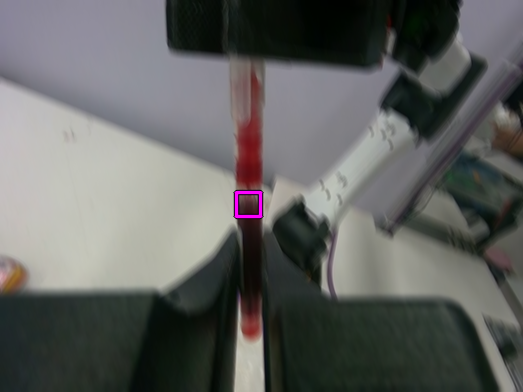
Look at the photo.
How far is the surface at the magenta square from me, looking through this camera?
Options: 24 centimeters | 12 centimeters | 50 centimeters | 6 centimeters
12 centimeters
